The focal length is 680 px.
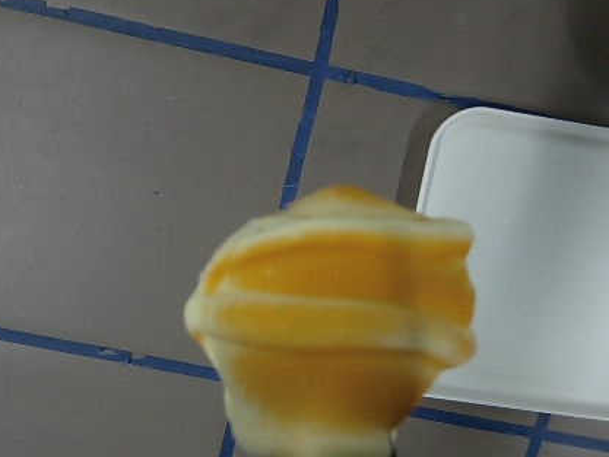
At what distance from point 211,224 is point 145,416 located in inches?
6.33

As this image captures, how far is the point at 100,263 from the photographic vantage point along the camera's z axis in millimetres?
491

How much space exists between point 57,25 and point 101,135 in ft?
0.260

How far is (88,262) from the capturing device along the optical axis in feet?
1.609

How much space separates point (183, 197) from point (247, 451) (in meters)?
0.358

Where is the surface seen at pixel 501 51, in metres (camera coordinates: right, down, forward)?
(0.138, -0.124, 0.476)

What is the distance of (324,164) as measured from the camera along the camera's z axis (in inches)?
19.16

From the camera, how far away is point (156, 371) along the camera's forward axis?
1.694 ft

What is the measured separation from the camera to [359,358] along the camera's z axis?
0.131 metres

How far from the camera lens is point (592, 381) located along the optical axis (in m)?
0.547

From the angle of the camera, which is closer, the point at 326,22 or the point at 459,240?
the point at 459,240

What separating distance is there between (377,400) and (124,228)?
0.382m

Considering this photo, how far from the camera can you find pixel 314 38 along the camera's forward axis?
18.25 inches

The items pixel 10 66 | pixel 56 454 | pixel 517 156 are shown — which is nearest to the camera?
pixel 10 66

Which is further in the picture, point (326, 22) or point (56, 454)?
point (56, 454)

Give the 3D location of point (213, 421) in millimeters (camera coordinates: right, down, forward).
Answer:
(-70, 148, 531)

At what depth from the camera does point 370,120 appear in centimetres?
48.1

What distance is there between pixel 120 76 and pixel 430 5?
0.219m

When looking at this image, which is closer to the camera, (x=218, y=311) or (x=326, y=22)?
(x=218, y=311)

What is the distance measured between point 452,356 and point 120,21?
1.264 feet

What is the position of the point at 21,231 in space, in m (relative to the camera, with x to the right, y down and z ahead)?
(-0.203, 0.002, 0.480)

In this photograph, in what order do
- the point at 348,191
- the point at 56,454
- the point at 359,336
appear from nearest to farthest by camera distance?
the point at 359,336 < the point at 348,191 < the point at 56,454

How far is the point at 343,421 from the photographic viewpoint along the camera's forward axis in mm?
131
